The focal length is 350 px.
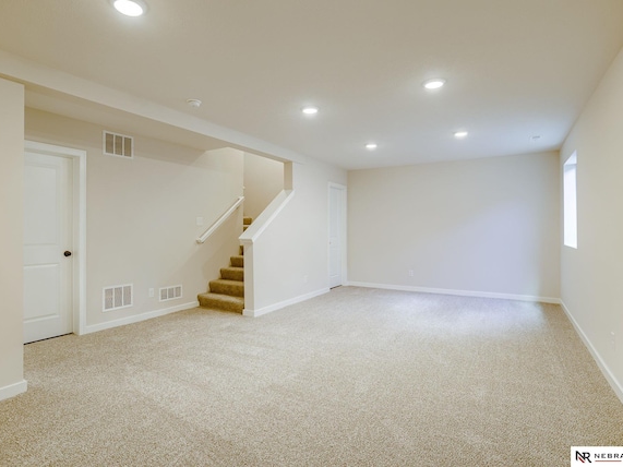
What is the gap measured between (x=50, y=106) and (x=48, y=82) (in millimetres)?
1020

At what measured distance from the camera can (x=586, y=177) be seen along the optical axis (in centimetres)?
351

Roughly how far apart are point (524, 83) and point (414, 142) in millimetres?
1995

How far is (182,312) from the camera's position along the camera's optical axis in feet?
15.8

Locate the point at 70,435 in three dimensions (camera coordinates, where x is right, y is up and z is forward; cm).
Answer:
(-139, -116, 196)

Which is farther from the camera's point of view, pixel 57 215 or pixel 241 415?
pixel 57 215

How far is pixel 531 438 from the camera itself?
6.60 ft

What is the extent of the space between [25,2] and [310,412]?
287 cm

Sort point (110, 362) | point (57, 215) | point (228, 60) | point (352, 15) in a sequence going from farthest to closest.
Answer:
1. point (57, 215)
2. point (110, 362)
3. point (228, 60)
4. point (352, 15)

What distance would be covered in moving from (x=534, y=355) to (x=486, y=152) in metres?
3.38

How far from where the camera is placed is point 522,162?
574cm

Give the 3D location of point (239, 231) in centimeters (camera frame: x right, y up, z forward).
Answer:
(-127, 3, 609)

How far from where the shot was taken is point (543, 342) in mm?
3709

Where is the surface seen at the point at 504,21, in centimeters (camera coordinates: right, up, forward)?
(112, 124, 207)

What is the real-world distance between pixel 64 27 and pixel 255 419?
8.72 feet

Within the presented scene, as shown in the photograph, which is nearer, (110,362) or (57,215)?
(110,362)

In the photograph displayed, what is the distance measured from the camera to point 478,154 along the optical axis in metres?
5.75

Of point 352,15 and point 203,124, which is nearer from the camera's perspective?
point 352,15

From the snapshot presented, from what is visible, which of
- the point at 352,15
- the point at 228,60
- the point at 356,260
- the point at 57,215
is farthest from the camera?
the point at 356,260

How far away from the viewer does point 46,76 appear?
8.31 ft

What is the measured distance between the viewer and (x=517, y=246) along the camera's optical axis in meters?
5.79

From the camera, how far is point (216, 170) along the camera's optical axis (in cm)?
552

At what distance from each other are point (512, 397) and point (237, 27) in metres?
3.05
